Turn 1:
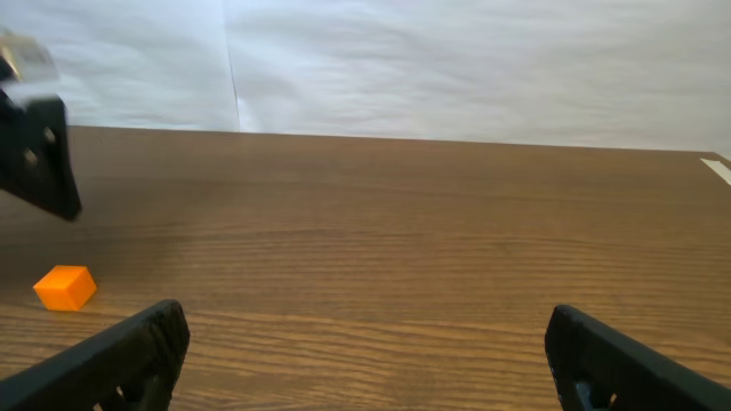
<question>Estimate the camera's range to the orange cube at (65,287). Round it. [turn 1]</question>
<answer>12 inches</answer>
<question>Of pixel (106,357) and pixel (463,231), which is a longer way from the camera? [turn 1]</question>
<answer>pixel (463,231)</answer>
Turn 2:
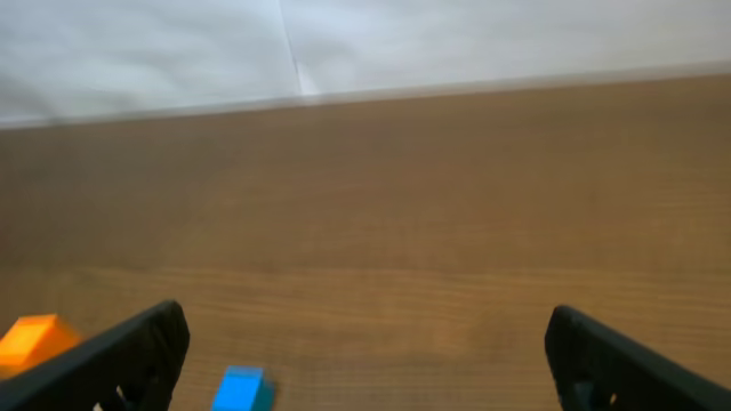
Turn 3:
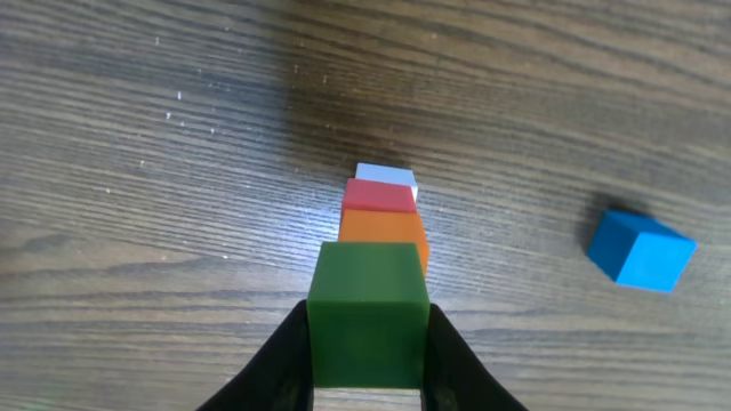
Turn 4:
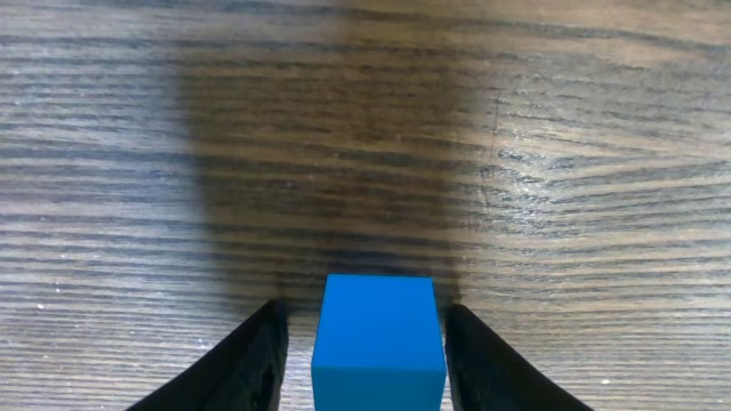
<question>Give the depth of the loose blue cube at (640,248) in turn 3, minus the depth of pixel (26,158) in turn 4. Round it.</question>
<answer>3 inches</answer>
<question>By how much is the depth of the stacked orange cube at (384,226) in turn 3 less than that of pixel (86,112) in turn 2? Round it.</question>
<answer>24 inches</answer>
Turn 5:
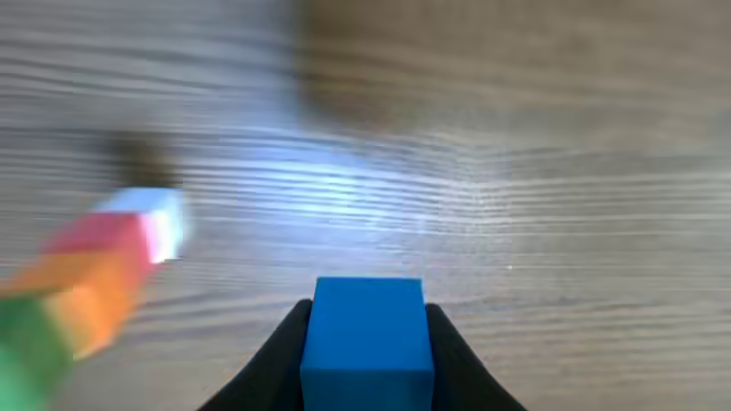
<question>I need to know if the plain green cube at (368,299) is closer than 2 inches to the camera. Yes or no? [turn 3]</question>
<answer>no</answer>
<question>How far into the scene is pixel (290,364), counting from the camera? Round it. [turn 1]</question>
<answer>11 inches</answer>
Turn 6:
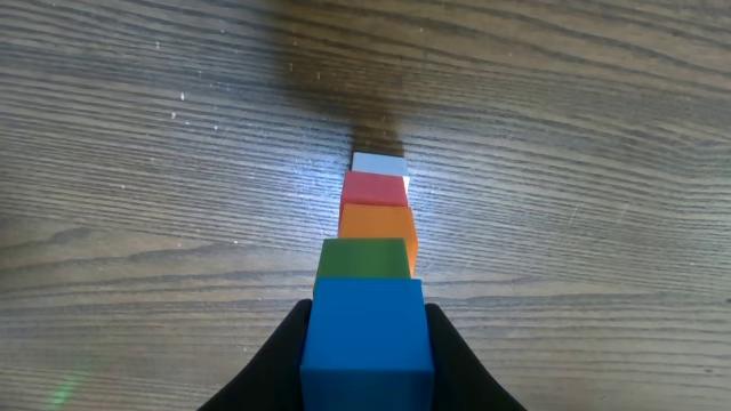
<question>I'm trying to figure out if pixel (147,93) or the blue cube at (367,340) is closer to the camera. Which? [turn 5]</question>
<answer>the blue cube at (367,340)</answer>
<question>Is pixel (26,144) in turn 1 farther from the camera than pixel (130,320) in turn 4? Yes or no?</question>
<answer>yes</answer>
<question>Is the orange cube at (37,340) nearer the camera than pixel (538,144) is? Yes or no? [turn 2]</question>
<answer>yes</answer>
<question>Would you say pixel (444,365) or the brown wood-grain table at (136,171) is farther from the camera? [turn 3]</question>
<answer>the brown wood-grain table at (136,171)</answer>
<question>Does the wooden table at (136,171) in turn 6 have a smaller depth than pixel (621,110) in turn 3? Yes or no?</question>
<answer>no</answer>
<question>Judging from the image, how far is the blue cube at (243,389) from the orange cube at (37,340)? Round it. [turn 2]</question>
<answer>5 inches</answer>
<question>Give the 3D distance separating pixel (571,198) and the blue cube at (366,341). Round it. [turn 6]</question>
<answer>7 inches</answer>
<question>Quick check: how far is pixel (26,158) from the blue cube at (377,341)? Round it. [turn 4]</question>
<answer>3 inches</answer>
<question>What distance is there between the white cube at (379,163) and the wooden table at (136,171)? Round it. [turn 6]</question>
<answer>5 inches</answer>
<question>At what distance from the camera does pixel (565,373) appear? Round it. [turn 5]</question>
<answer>10 inches</answer>
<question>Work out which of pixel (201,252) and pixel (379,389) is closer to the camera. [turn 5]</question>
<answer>pixel (379,389)</answer>
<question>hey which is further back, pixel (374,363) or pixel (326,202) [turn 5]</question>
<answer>pixel (326,202)</answer>
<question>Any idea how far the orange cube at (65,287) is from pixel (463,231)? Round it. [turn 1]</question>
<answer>15 inches</answer>
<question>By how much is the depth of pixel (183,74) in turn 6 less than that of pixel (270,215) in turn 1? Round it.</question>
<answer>10 inches</answer>
